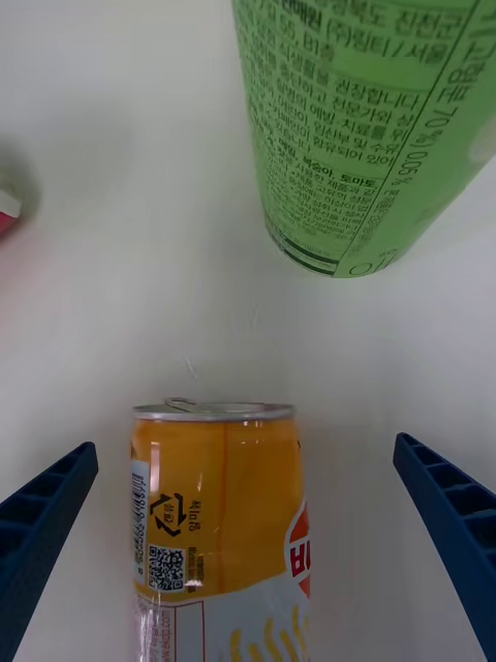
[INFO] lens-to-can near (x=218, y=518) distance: 10.2 cm
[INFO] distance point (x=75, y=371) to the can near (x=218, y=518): 9.3 cm
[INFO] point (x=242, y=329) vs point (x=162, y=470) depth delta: 5.6 cm
